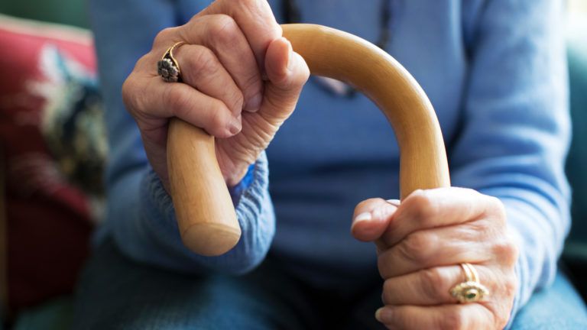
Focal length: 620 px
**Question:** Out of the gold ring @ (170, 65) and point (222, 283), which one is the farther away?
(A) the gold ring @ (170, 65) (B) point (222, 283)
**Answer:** B

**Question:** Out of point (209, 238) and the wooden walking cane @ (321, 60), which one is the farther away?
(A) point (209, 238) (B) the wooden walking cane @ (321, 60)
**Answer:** B

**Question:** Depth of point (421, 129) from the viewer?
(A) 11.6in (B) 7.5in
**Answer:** A

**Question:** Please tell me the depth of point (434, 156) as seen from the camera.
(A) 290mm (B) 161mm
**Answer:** A

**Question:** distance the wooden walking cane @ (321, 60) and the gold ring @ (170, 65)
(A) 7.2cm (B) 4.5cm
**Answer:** A

